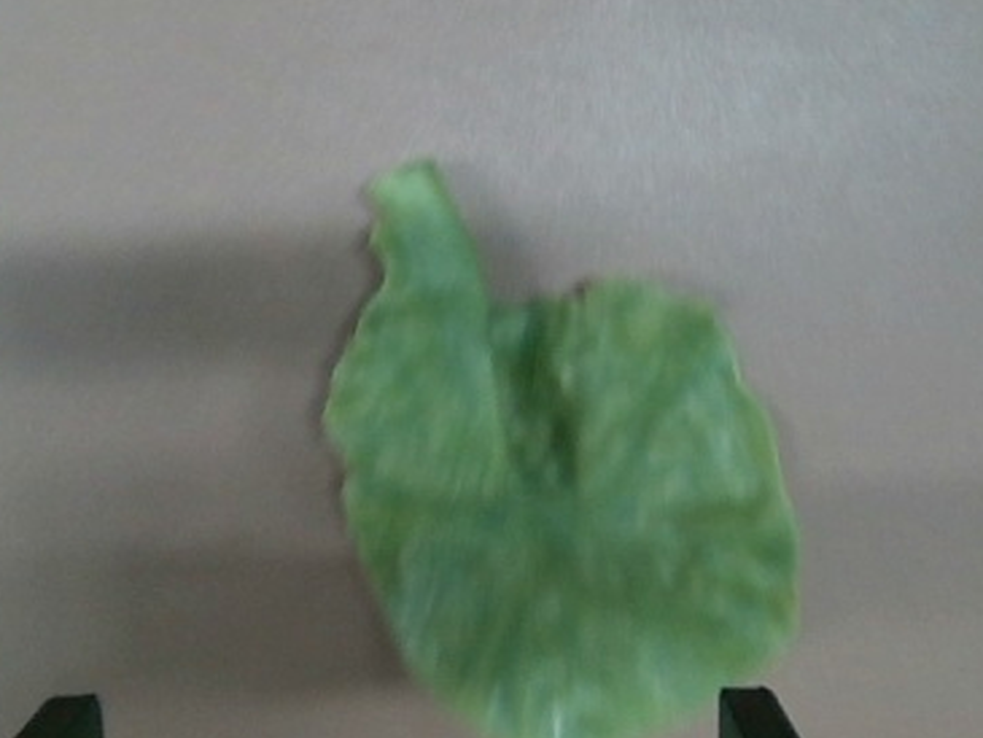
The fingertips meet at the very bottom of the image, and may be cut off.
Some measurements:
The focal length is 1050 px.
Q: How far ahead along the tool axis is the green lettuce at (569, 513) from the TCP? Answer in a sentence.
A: Looking down the gripper's axis, the fingertips are behind the green lettuce at (569, 513) by 7.8 cm.
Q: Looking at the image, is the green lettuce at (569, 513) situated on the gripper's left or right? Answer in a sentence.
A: To line up with the green lettuce at (569, 513), the gripper must shift right.
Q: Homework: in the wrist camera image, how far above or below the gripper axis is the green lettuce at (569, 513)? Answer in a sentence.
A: According to the wrist camera, the green lettuce at (569, 513) sits relative to the claw's center line at 0.8 cm up.
